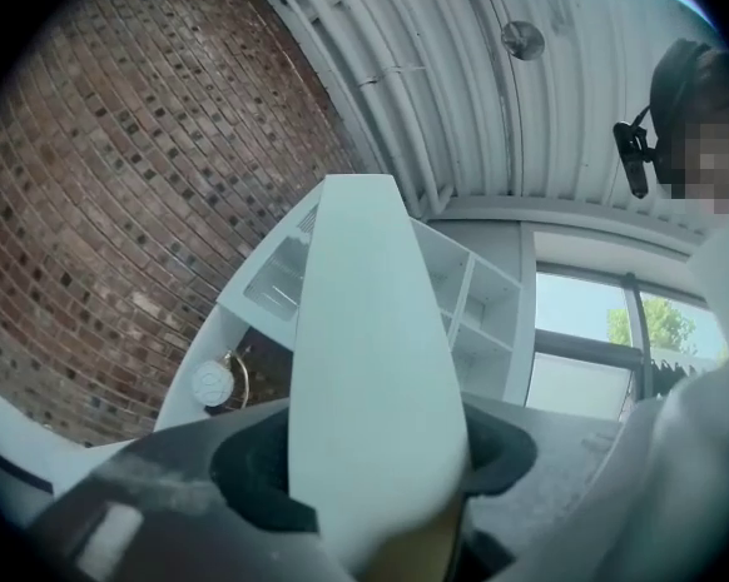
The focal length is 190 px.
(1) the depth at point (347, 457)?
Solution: approx. 5.1 centimeters
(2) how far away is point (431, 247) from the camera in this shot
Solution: approx. 77.5 centimeters
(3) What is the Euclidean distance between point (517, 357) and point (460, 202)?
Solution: approx. 124.1 centimeters
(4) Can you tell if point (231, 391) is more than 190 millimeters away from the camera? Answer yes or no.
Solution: yes
